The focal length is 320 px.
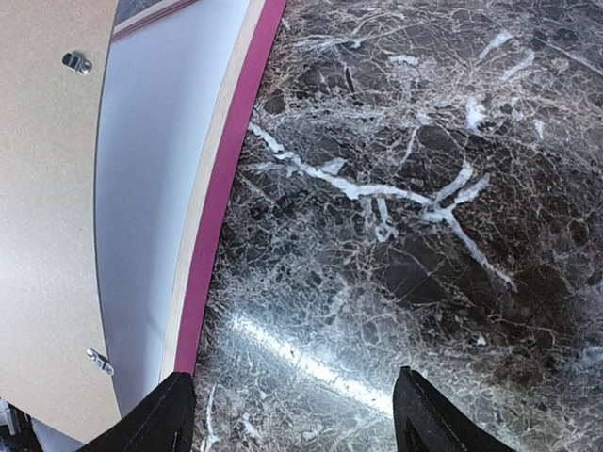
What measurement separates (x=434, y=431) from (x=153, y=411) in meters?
0.070

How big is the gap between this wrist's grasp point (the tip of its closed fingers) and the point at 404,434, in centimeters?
3.8

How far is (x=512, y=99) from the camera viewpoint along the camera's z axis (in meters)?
0.114

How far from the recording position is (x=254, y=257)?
18.5 centimetres

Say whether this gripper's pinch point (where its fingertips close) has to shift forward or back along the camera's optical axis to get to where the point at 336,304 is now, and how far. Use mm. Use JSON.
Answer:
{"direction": "forward", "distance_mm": 61}

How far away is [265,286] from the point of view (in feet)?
0.587

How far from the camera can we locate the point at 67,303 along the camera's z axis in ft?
0.527

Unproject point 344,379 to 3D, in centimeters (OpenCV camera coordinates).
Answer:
(2.6, 7.6, 14.8)

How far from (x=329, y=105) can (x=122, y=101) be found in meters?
0.255

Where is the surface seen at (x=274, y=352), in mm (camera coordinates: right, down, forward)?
(-10, 71, 172)

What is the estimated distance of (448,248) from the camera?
0.128 metres

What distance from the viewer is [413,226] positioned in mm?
137

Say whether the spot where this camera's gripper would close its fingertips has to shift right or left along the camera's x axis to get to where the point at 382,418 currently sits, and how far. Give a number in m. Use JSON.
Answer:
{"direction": "right", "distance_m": 0.044}

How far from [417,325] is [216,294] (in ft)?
0.409

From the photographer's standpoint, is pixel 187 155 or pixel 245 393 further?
pixel 187 155

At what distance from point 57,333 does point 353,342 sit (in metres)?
0.187

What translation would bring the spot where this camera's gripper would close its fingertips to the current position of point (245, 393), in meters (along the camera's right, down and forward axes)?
(-0.030, 0.052, 0.088)

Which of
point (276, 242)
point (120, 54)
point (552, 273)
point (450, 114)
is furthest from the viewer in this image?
point (120, 54)

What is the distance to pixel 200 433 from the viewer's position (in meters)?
0.202

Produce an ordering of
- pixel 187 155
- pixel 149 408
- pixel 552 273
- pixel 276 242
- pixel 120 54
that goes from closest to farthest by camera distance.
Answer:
pixel 149 408 → pixel 552 273 → pixel 276 242 → pixel 187 155 → pixel 120 54

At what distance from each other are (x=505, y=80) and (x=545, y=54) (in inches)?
1.08

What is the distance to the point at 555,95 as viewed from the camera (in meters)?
0.102

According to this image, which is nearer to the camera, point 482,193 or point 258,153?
point 482,193

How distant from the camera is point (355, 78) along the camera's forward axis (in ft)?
0.517

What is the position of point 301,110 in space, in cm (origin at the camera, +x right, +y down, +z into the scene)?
(0.5, -6.6, 17.5)

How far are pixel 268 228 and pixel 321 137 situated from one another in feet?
0.190

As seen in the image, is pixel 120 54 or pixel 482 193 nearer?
pixel 482 193
